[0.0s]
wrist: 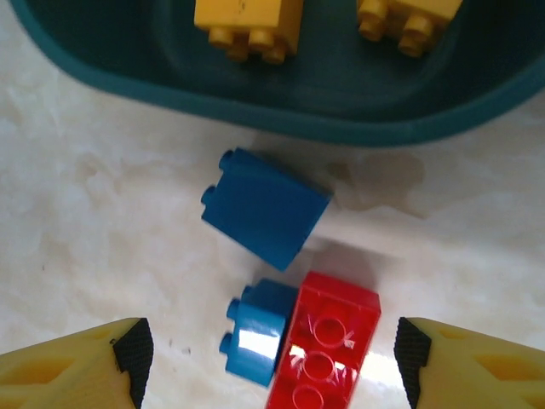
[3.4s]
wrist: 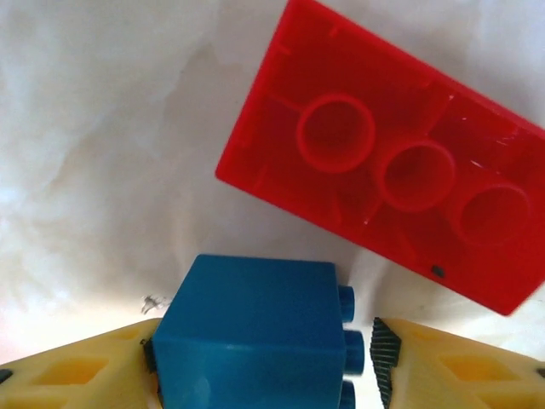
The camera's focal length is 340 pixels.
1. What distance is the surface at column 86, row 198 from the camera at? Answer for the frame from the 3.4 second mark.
0.091 m
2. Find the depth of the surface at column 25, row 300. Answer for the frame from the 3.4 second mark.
0.108 m
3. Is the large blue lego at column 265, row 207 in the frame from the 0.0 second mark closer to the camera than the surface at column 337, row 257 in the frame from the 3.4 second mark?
no
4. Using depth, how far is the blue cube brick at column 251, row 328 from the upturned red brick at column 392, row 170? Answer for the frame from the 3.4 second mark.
0.042 m
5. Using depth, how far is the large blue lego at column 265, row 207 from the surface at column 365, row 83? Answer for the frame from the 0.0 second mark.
0.066 m
